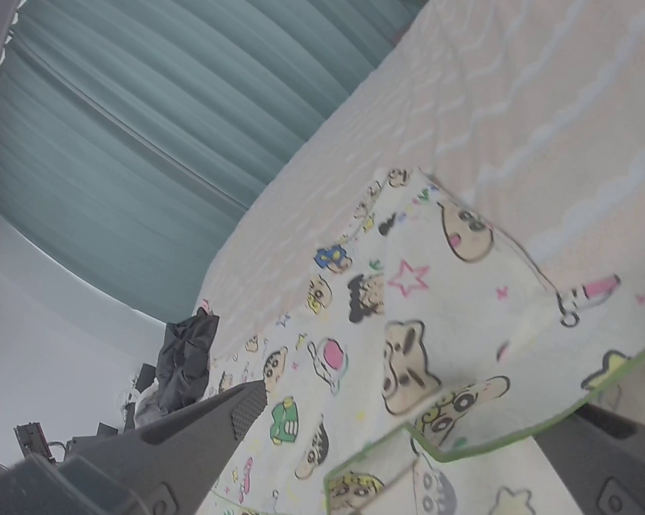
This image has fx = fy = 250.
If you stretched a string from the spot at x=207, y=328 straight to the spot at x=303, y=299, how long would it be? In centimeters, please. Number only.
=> 47.0
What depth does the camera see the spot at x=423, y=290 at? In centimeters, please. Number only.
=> 14.6
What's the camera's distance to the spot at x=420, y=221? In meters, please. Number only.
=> 0.168
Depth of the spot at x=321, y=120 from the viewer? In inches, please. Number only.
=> 54.0
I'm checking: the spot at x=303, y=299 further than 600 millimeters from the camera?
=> No.
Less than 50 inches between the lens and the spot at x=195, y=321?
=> Yes.
